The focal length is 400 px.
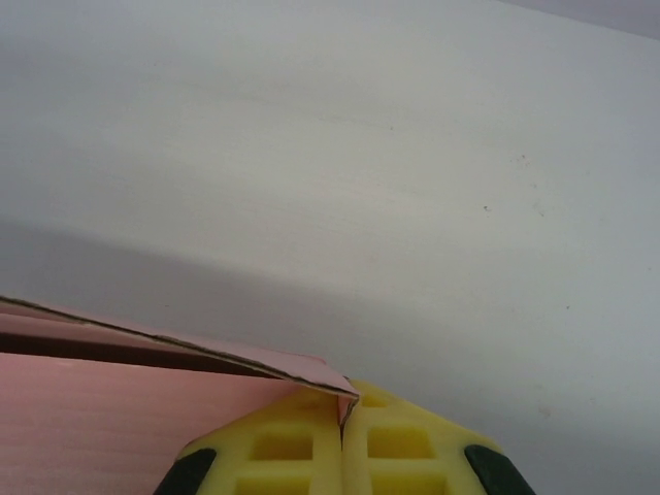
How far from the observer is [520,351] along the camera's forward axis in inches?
8.87

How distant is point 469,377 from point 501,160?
0.18 meters

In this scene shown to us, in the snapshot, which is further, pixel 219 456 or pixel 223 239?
pixel 223 239

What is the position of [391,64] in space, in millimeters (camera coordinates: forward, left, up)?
(351, -52, 159)

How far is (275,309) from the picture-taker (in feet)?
0.71

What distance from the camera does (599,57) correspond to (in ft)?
1.36

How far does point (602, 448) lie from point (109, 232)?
0.28 metres

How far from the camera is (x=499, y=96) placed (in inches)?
13.83

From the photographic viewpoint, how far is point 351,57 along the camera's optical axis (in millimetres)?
348

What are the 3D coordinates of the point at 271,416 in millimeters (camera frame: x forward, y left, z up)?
(76, 11, -32)

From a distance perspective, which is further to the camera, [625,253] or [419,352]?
[625,253]

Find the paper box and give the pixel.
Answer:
(93, 413)

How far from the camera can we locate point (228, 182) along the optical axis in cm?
25.6

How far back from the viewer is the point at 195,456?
0.206ft

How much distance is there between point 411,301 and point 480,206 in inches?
3.73

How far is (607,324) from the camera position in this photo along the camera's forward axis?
244 millimetres

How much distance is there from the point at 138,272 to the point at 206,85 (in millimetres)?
160
